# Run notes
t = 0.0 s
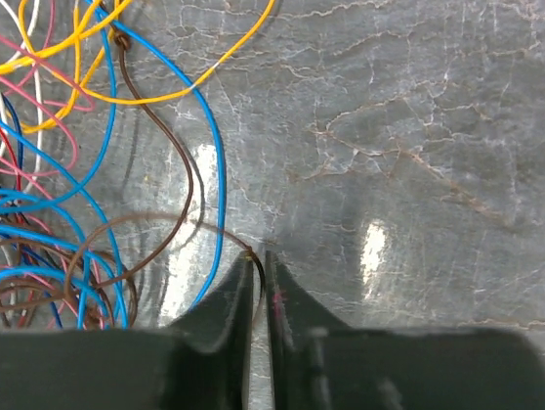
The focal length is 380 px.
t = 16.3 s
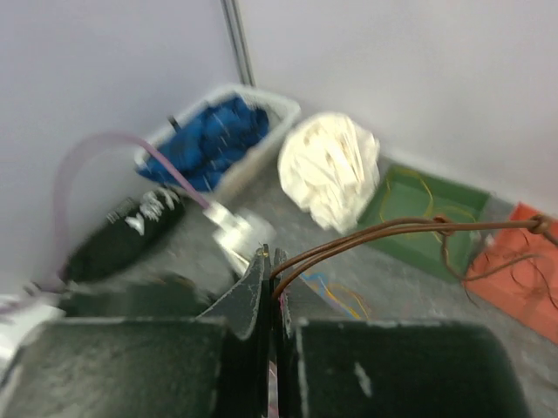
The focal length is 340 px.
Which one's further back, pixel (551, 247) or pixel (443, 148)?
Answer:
Pixel (443, 148), by depth.
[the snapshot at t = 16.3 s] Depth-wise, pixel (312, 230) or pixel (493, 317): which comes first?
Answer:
Pixel (493, 317) sits closer.
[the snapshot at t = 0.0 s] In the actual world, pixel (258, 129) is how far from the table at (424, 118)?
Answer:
It's about 65 mm.
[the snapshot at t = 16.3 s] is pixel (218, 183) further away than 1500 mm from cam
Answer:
no
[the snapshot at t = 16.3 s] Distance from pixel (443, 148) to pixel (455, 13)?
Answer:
roughly 273 mm
